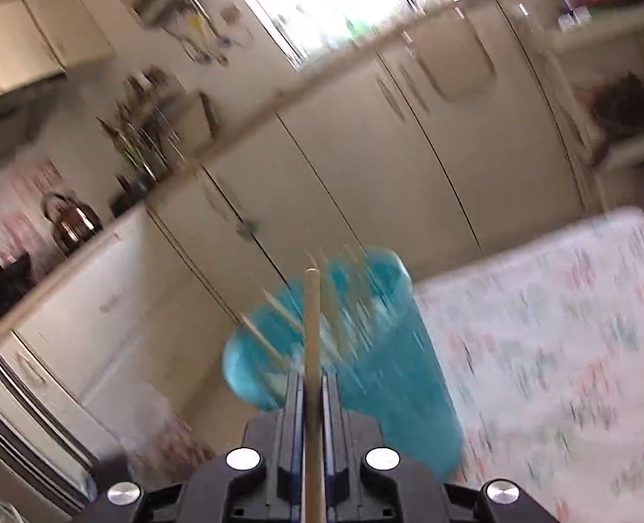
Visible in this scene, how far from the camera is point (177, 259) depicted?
1.567m

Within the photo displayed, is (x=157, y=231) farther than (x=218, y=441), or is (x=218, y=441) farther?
(x=157, y=231)

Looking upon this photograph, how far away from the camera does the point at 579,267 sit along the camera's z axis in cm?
33.5

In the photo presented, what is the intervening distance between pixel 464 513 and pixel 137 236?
1.578 meters

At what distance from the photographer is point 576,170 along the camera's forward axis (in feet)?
2.908

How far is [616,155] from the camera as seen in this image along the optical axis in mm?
604

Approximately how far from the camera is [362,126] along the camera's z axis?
107.2cm

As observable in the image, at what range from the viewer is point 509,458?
0.740 feet

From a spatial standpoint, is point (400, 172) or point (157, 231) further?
point (157, 231)

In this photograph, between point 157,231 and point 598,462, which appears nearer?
point 598,462

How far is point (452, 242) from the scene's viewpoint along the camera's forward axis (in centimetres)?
118.5

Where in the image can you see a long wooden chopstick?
[311,310]

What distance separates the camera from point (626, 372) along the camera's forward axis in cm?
21.4

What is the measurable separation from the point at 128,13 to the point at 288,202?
1.477 m

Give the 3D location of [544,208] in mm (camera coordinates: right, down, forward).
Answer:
(664, -169, 1006)

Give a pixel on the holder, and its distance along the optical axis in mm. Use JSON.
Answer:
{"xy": [375, 365], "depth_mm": 189}

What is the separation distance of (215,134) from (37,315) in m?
1.153

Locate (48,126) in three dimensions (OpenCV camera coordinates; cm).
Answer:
(-152.5, -80.0, 165.7)

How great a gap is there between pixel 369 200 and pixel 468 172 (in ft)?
1.058
